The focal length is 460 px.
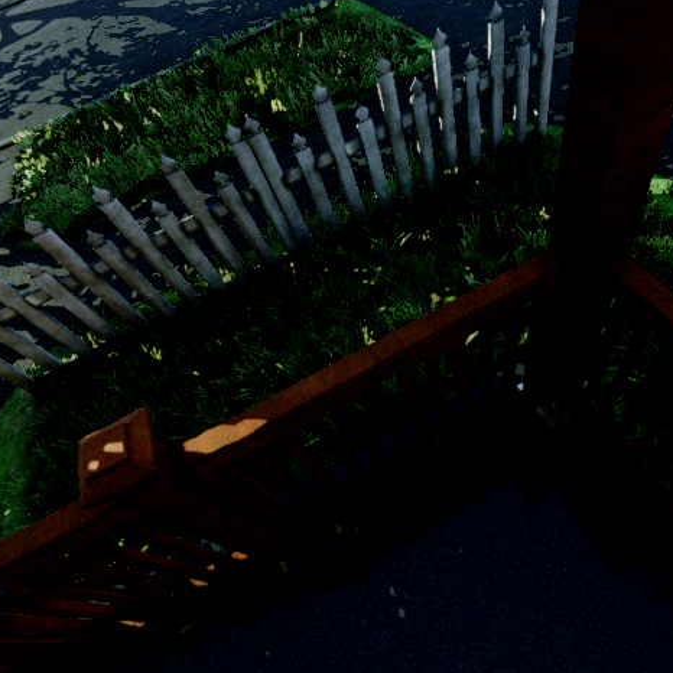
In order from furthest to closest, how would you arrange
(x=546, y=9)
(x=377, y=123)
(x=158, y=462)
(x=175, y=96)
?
(x=175, y=96) > (x=377, y=123) > (x=546, y=9) > (x=158, y=462)

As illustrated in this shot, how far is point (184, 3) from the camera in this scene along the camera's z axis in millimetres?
7432

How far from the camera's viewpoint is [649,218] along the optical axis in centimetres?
240

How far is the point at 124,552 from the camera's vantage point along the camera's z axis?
129 centimetres

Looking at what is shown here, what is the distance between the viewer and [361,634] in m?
1.63

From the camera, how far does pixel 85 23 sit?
318 inches

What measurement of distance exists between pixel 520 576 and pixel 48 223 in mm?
4648

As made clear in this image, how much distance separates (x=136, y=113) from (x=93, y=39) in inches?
151

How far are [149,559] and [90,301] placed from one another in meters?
2.85

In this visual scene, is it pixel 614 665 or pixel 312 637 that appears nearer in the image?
pixel 614 665

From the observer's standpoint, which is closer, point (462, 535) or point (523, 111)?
point (462, 535)

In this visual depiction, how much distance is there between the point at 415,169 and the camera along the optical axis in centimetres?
342

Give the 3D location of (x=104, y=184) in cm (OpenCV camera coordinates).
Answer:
(-210, -142, 428)

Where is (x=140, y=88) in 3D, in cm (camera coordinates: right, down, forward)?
(-253, -326, 595)

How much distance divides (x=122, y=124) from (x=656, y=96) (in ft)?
19.7

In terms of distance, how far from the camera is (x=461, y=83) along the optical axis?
13.0 feet

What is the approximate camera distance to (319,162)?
2.71m

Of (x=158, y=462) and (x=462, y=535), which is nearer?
(x=158, y=462)

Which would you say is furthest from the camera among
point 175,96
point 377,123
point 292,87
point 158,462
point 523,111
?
point 175,96

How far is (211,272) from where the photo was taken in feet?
9.90

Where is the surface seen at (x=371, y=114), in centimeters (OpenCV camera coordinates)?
(34, -206, 407)

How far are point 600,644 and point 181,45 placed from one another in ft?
25.6

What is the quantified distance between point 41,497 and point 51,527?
2073 mm
